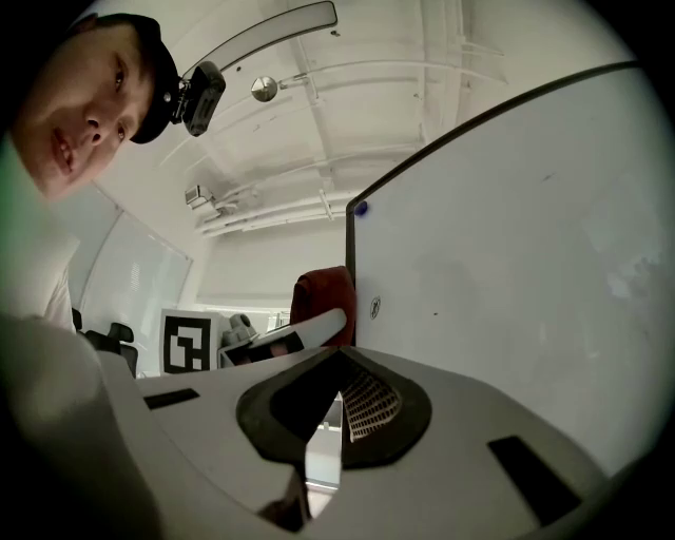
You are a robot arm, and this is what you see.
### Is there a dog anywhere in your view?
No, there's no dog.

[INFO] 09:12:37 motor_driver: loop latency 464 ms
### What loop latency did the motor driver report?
The motor driver reported a loop latency of 464 ms.

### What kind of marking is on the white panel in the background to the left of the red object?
It has a blocky black-and-white square marker, like a fiducial tag.

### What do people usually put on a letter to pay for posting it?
A postage stamp.

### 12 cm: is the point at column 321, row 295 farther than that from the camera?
Yes.

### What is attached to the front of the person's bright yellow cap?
The cap is black; a camera-like device is attached.

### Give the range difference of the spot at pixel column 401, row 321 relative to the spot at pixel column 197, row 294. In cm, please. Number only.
-169

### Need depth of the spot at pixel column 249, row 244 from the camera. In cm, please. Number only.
203

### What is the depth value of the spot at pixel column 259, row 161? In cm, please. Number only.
188

